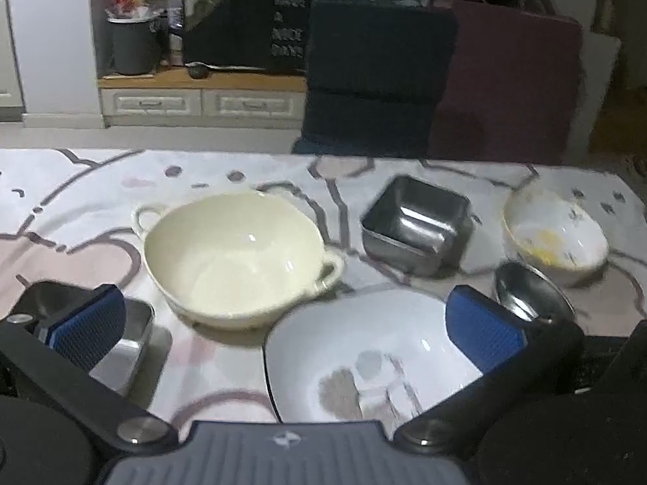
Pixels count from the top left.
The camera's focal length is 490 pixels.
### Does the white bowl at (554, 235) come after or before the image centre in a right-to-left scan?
before

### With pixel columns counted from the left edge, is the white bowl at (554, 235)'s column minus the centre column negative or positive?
positive

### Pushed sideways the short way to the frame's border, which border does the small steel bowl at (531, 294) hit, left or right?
right

